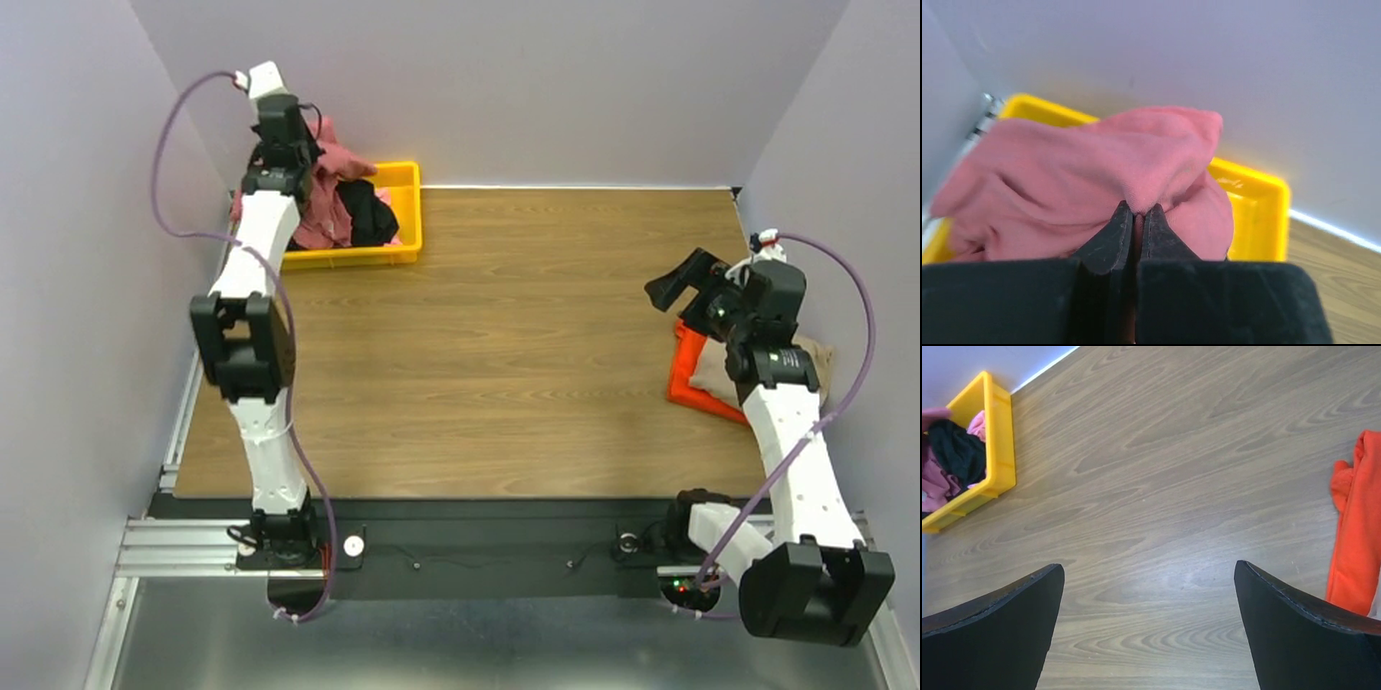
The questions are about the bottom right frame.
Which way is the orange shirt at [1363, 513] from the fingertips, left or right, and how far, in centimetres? right 17.9
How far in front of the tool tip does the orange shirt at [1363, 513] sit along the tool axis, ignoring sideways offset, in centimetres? 9.0
